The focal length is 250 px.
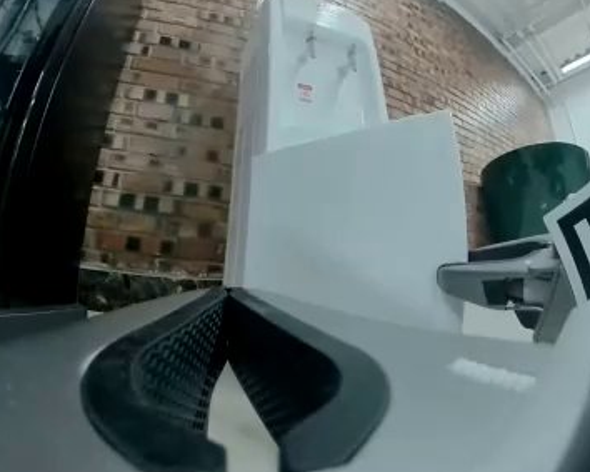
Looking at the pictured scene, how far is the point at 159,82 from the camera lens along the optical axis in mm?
626

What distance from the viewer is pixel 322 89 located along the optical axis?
495 millimetres

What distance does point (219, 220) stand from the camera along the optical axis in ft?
2.458

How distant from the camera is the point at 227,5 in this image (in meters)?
0.725

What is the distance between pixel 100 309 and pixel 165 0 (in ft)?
3.708

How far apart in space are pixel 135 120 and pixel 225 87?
33.8cm

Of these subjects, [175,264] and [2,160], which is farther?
[175,264]

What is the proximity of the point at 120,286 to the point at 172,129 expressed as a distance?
0.503 metres

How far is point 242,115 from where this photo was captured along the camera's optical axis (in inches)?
22.67

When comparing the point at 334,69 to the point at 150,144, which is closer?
the point at 334,69

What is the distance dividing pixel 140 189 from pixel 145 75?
15.40 inches

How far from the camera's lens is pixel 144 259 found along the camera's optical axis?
643 mm

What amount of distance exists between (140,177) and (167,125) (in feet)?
0.619

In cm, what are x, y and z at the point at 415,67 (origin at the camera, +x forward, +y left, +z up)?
(129.2, -79.0, 94.9)

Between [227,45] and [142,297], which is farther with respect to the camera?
[227,45]

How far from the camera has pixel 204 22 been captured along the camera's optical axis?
68.3 cm

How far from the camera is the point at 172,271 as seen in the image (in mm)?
685

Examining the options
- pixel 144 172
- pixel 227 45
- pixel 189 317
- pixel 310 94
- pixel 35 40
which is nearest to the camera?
pixel 189 317

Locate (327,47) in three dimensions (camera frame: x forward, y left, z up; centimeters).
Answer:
(50.6, -10.3, 44.0)

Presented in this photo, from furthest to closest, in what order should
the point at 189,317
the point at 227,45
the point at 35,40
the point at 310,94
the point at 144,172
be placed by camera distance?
the point at 227,45 → the point at 144,172 → the point at 310,94 → the point at 35,40 → the point at 189,317

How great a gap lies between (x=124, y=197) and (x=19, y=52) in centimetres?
48.4

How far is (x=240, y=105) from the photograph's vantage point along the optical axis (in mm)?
607

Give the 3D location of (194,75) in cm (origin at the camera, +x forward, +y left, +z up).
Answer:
(68.3, 32.4, 53.9)
